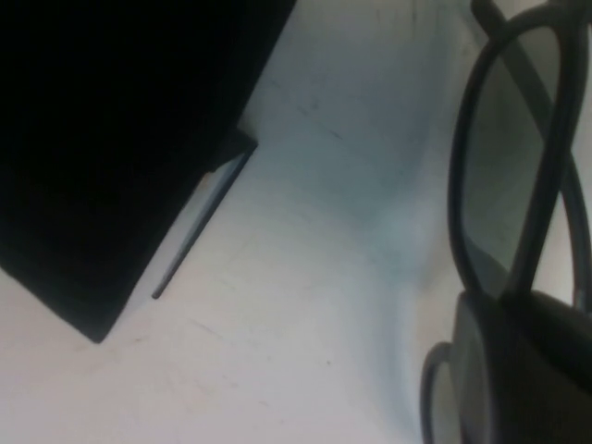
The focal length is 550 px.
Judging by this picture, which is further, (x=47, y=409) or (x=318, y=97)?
(x=47, y=409)

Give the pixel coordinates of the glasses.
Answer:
(509, 185)

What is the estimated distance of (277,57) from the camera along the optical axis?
0.496 ft

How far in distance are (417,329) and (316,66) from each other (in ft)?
0.270

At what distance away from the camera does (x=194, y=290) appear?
18.3 centimetres

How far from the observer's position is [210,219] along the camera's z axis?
0.173 m

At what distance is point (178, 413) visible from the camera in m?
0.203

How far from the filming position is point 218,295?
18.2 cm

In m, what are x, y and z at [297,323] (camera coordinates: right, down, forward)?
(0.003, 0.030, 0.177)

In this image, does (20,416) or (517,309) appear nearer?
(517,309)

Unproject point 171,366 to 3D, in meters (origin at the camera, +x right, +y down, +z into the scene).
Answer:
(-0.041, 0.049, 0.197)

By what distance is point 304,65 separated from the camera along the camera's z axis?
0.493 ft

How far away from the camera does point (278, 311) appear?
17.8cm

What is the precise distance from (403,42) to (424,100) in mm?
16

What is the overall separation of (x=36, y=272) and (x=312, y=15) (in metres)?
0.101

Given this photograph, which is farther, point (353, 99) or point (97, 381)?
point (97, 381)

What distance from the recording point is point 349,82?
14.9 centimetres
